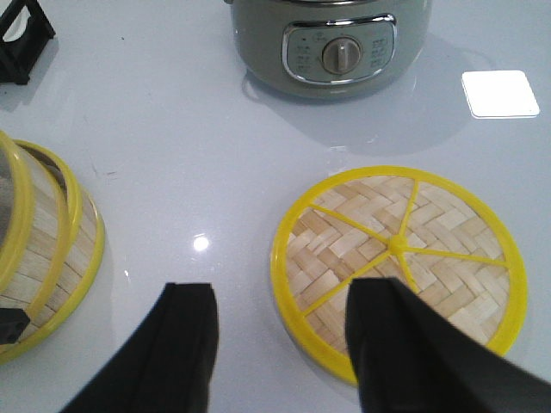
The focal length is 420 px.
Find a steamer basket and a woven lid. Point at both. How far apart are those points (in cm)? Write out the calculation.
Steamer basket: pixel (87, 232), depth ≈ 40.0 cm
Woven lid: pixel (406, 224), depth ≈ 38.3 cm
Gap across the image ≈ 29.5 cm
Depth gap = 40.0 − 38.3 = 1.7 cm
Distance = √(gap across the image² + depth gap²) = √(29.5² + 1.7²) = 29.5 cm
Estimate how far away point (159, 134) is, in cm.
52.0
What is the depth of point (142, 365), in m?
0.08
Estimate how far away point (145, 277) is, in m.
0.41
